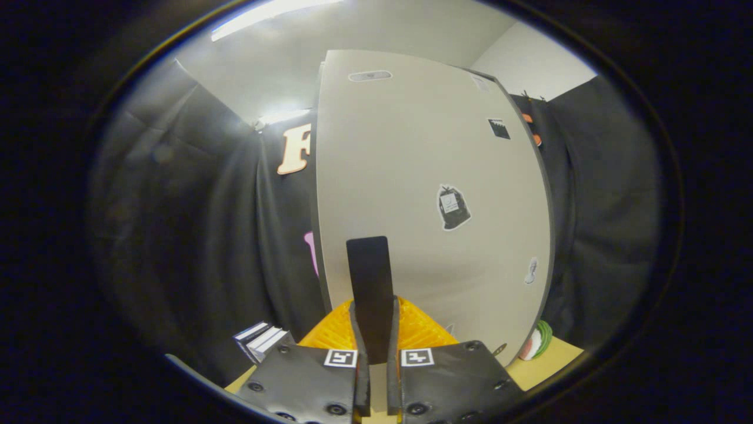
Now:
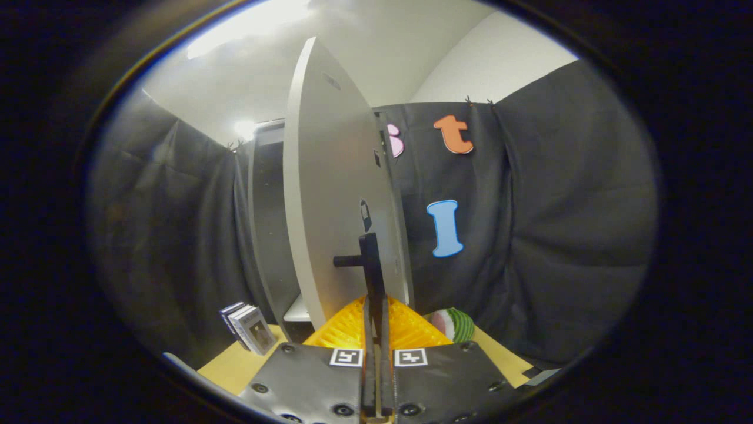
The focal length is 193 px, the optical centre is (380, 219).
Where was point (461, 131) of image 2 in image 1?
[528, 123]
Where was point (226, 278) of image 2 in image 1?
[240, 285]
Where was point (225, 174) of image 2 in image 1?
[246, 155]
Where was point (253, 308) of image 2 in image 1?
[281, 334]
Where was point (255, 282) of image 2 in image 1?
[279, 291]
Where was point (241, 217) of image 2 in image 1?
[268, 209]
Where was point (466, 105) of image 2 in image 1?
[524, 99]
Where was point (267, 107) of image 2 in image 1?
[296, 94]
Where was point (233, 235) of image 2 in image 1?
[256, 230]
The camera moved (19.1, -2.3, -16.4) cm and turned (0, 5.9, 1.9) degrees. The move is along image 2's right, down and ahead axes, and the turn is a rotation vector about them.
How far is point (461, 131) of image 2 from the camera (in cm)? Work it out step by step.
In image 1: (528, 123)
Lens distortion: too large to triangulate
Depth: about 83.1 cm
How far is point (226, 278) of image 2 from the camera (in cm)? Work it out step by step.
In image 1: (240, 285)
Lens distortion: too large to triangulate
Depth: about 73.2 cm
